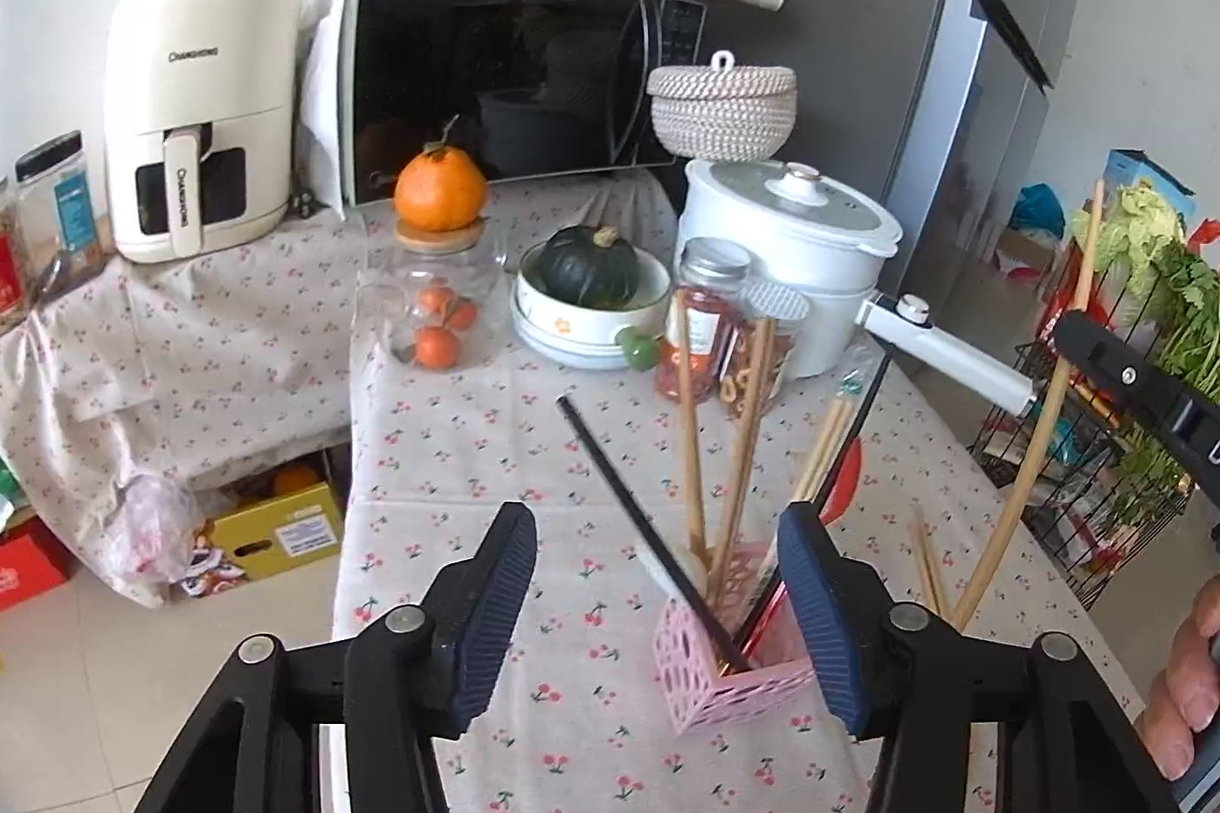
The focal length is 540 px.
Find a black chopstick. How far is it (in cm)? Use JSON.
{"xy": [712, 629], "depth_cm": 23.4}
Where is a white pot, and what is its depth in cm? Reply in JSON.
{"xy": [814, 235], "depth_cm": 44.6}
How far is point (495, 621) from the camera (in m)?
0.083
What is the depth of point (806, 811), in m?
0.227
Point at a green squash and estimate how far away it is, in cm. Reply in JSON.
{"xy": [586, 266], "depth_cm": 48.8}
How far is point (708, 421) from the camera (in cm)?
49.8
